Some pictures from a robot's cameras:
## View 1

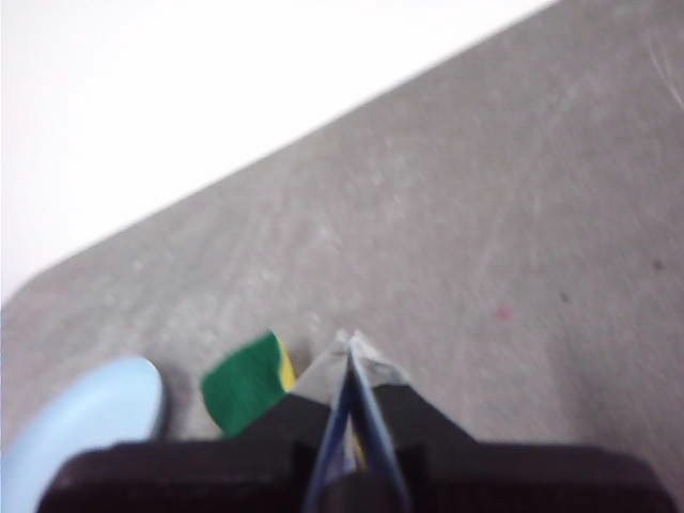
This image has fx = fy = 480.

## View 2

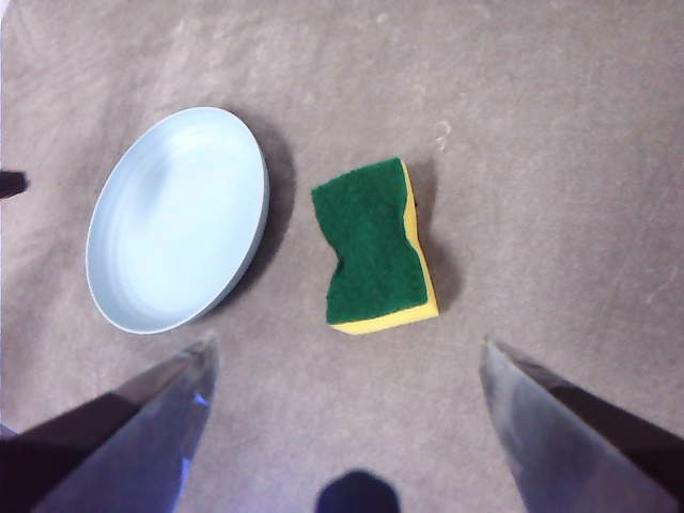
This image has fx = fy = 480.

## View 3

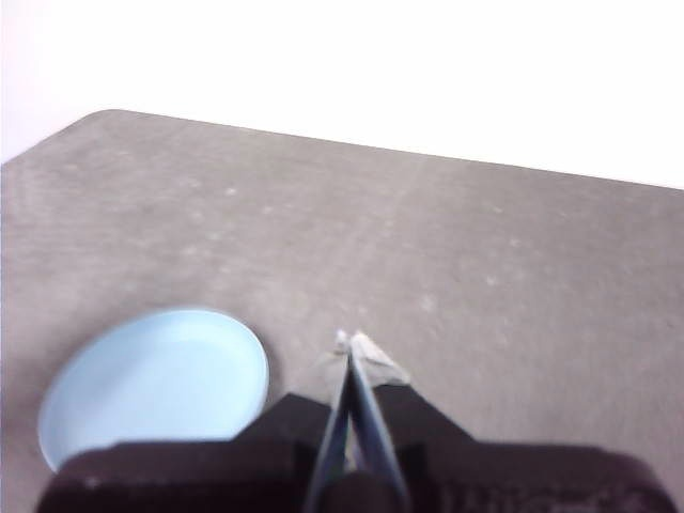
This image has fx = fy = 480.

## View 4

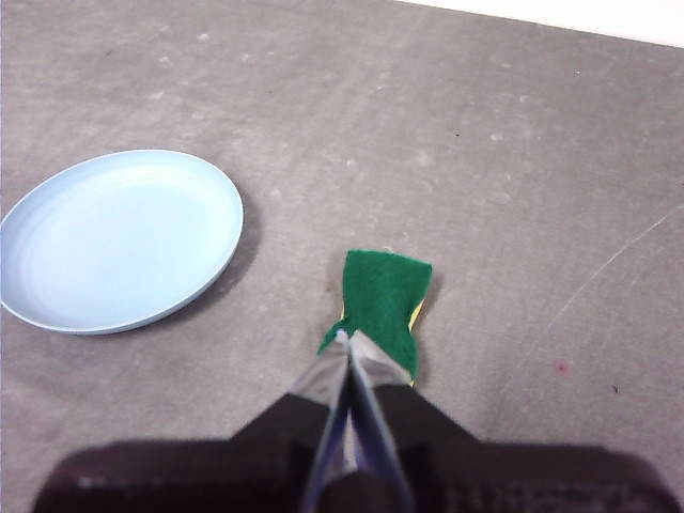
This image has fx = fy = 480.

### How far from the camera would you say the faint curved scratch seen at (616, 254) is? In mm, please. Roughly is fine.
414 millimeters

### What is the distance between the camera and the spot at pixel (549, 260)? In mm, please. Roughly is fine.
410 millimeters

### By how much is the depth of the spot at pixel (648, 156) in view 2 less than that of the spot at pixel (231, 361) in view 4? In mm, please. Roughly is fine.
84 millimeters

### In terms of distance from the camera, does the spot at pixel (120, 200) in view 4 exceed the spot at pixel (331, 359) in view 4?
yes

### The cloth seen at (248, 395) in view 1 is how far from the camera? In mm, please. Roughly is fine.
321 millimeters

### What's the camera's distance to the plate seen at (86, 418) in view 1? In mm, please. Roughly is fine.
458 millimeters

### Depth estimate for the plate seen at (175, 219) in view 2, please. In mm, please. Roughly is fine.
428 millimeters

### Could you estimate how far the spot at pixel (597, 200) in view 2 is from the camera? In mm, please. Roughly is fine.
274 millimeters

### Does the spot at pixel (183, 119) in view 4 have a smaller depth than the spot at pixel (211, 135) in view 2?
no

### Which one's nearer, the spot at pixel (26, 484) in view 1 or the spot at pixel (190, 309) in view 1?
the spot at pixel (26, 484) in view 1

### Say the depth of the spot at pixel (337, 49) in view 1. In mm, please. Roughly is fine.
723 millimeters

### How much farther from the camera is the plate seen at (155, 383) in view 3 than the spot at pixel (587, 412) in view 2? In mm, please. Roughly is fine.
402 millimeters

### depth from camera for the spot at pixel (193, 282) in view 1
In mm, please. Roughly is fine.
581 millimeters

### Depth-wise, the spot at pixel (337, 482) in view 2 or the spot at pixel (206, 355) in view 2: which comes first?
the spot at pixel (206, 355) in view 2

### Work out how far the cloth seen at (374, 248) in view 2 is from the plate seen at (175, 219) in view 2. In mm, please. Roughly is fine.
217 millimeters

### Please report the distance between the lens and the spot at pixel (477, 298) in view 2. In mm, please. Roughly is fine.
291 millimeters

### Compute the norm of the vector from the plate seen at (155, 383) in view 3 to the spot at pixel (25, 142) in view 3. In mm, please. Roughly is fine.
687 millimeters

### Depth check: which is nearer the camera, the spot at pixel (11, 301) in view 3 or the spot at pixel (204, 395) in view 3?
the spot at pixel (204, 395) in view 3

